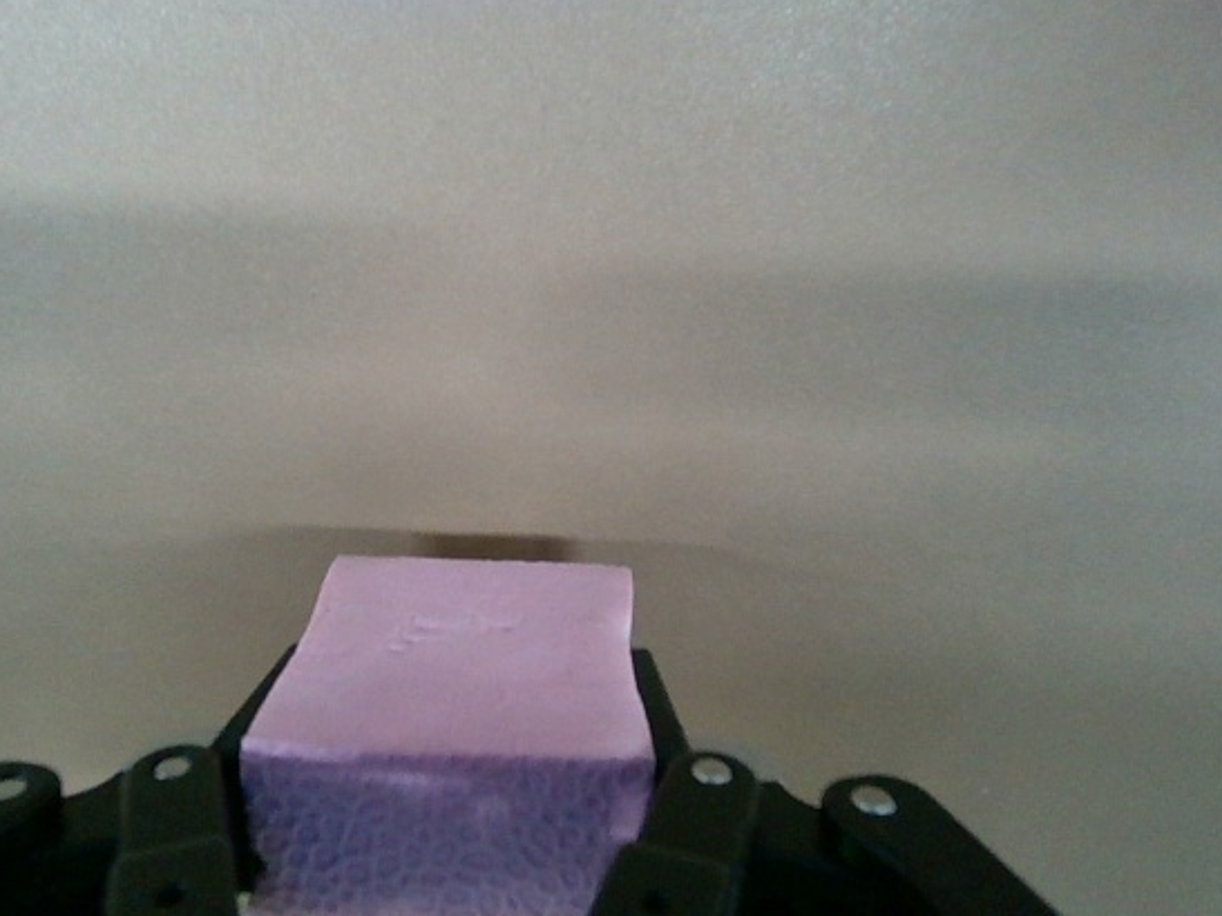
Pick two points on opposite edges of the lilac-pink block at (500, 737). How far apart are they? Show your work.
Real span ≈ 5.7 cm
Edge pixels: (244, 737), (648, 737)
Span in pixels = 648 - 244 = 404 px
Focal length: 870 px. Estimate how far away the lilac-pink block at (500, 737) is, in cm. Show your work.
Distance from the camera = focal length · real span / span in pixels = 870 · 5.7 / 404 = 12.3 cm
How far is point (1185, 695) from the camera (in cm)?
20.8
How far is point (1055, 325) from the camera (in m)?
0.18
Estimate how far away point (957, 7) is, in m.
0.16
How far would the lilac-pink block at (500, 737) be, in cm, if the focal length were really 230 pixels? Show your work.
Distance from the camera = focal length · real span / span in pixels = 230 · 5.7 / 404 = 3.2 cm
